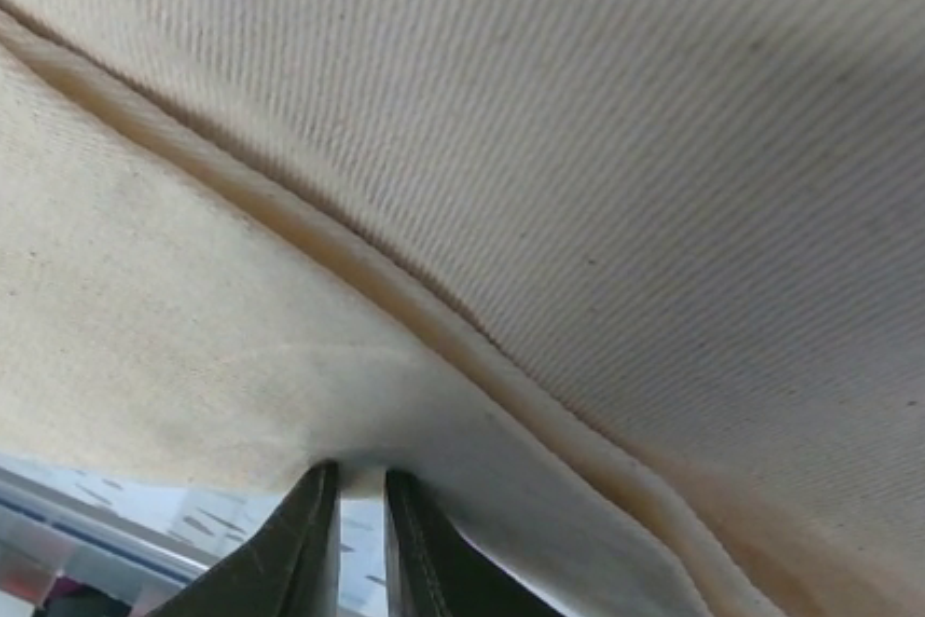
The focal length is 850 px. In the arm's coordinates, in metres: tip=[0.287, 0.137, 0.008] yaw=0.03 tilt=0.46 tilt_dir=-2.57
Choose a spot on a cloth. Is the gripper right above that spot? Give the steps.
Cloth: at (589, 188)
Going straight down, the gripper lands at: (360, 482)
Offset right in the picture ≈ 0.021 m
Offset up in the picture ≈ 0.089 m
Picture right, in the arm's axes = (cos(yaw), sin(yaw)) = (cos(0.03), sin(0.03)) = (1.000, 0.030)
Picture up, in the arm's axes = (-sin(yaw), cos(yaw)) = (-0.030, 1.000)
Move = offset right × picture right + offset up × picture up = 0.021 × (1.000, 0.030) + 0.089 × (-0.030, 1.000) = (0.018, 0.090) m
New position = tip + move = (0.287, 0.137) + (0.018, 0.090) = (0.305, 0.227) m
Length of the move = √(0.018² + 0.090²) = 0.092 m
Lined up (within 0.02 m)? 0.092 ≥ 0.02, so no
